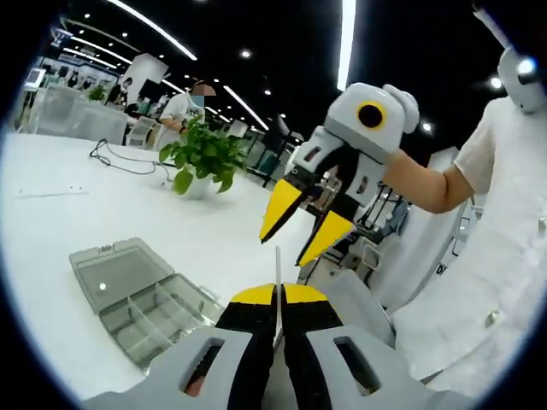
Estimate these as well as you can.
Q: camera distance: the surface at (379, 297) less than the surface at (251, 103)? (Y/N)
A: Y
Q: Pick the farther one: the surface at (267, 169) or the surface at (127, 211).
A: the surface at (267, 169)
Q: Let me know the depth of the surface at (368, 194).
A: 0.14 m
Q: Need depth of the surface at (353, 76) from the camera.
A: 2.18 m
